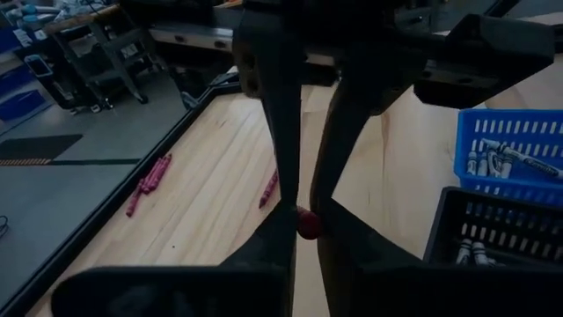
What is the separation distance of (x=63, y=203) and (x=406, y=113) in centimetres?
251.7

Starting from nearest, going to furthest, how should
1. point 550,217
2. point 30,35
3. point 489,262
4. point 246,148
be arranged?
point 550,217 < point 489,262 < point 246,148 < point 30,35

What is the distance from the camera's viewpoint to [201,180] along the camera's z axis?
1.449 feet

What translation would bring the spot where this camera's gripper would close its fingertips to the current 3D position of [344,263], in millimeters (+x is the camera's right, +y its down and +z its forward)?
(5, 6, -39)

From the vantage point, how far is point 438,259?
0.727ft

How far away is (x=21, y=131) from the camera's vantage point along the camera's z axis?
3.776 meters

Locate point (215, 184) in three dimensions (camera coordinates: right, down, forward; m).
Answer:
(-0.100, 0.035, 0.426)

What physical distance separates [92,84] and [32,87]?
188.3 centimetres

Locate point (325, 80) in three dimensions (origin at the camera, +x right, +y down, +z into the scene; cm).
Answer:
(2.2, -4.2, 14.7)

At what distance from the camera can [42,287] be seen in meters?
0.346

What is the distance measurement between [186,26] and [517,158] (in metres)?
0.342

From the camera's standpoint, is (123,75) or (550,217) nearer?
(550,217)

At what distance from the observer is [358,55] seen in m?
0.110

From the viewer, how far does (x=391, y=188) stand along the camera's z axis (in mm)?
331

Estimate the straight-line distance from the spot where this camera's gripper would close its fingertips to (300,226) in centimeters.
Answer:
1.9

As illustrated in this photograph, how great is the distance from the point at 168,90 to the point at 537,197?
148.40 inches

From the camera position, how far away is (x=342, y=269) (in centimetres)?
7.2

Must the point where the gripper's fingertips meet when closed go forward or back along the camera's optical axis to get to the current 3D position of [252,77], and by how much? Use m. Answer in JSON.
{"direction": "forward", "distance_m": 0.027}

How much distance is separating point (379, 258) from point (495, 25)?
0.109 meters

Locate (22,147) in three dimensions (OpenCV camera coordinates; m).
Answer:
(-3.042, -0.159, 3.288)

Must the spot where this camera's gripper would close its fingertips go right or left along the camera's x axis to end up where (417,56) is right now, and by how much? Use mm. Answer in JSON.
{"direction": "right", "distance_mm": 42}

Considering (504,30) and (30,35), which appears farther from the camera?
(30,35)

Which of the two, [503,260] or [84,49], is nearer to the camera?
[503,260]

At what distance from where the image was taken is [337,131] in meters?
0.119

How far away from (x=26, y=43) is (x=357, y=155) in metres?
4.265

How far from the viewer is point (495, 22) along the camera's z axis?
0.363 ft

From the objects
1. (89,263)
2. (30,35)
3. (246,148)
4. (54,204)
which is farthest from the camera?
(30,35)
